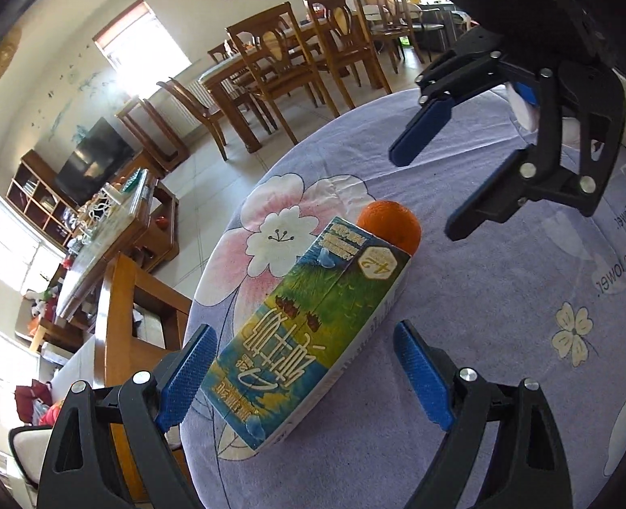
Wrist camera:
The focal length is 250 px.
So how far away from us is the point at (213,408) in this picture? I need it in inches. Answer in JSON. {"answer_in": 4.8}
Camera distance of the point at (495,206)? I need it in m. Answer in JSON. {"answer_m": 0.078}
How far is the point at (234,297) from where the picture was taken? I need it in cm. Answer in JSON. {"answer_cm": 16.2}
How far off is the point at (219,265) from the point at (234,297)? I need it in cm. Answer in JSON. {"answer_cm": 3.6}
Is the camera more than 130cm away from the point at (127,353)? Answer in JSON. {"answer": false}
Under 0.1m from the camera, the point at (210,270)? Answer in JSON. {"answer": false}
